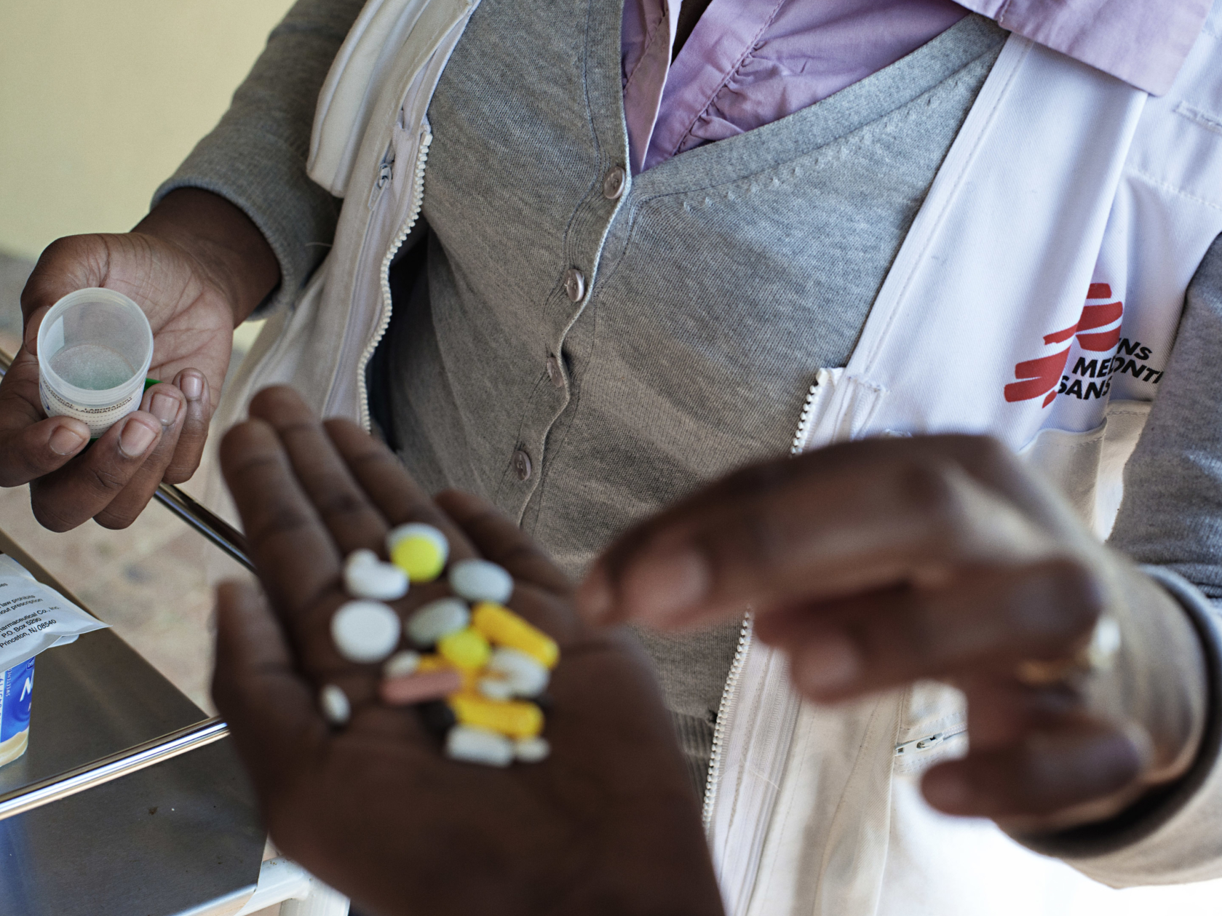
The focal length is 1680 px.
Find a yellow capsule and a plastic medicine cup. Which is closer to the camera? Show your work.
Yellow capsule: pixel (498, 714), depth: about 36.3 cm
Plastic medicine cup: pixel (94, 357), depth: about 53.5 cm
Compare the depths: 36.3 < 53.5
Closer: yellow capsule
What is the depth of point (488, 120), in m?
0.533
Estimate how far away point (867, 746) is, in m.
0.514
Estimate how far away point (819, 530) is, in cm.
28.3
